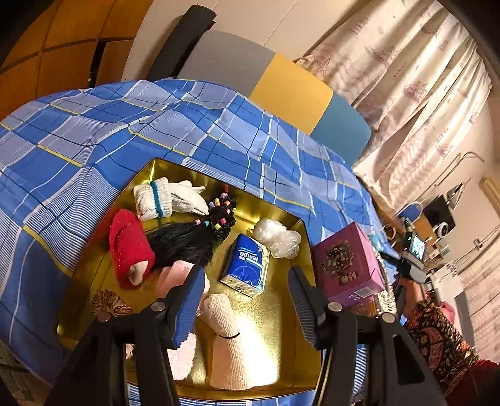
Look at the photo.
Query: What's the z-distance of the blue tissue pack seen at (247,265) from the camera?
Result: ~23.9 centimeters
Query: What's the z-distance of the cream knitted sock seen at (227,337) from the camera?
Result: ~15.9 centimeters
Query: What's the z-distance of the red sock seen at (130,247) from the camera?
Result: ~17.2 centimeters
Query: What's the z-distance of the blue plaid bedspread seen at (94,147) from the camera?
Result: ~24.9 centimeters
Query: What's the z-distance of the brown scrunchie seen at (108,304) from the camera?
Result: ~14.0 centimeters
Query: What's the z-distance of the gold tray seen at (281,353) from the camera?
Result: ~21.1 centimeters
